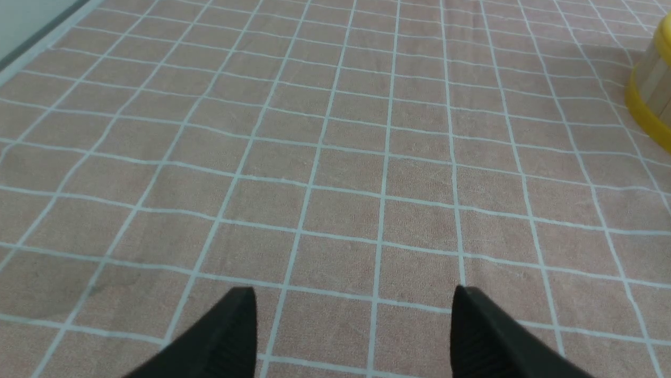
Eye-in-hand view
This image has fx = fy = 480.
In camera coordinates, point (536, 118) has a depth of 389 millimeters.
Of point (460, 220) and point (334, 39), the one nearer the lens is point (460, 220).
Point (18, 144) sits 306 millimeters from the camera.
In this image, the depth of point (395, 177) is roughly 319 millimeters.
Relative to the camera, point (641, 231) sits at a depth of 304 millimeters.
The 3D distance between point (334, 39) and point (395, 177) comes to 194 millimeters.
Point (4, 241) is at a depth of 251 millimeters.
